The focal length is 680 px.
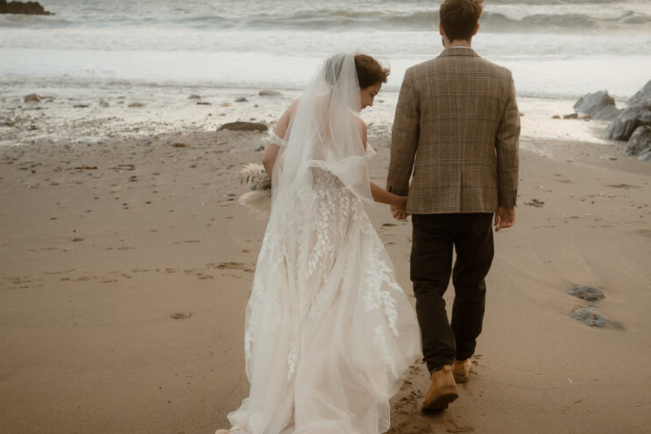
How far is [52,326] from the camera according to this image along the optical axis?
4377mm

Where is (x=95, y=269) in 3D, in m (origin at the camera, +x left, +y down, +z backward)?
(1.78, 0.40, -5.41)

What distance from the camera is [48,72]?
734 inches

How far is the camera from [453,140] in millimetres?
3327

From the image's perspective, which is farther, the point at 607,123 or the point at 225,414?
the point at 607,123

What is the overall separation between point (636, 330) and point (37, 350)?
3.67 m

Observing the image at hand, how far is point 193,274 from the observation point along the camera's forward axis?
5.33 meters

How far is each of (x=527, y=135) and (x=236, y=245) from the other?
633 cm

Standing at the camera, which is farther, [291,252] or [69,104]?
[69,104]

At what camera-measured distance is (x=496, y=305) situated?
15.5ft

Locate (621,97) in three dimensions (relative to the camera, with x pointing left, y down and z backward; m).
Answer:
(-6.49, -2.62, -14.47)

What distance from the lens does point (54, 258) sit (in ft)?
18.5

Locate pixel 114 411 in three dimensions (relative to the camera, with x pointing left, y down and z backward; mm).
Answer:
(1040, 965, -3447)

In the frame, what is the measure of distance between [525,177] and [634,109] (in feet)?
12.9

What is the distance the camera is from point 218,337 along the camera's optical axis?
4275 millimetres

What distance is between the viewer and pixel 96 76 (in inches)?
710

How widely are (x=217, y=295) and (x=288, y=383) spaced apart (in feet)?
6.67

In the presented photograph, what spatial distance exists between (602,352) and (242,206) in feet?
13.3

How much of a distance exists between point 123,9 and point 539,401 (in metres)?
45.7

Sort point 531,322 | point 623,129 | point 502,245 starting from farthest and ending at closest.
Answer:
point 623,129 → point 502,245 → point 531,322

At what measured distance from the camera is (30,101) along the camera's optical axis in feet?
45.4

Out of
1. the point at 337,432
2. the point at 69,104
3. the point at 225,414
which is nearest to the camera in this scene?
the point at 337,432

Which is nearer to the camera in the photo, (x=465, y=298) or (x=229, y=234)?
(x=465, y=298)
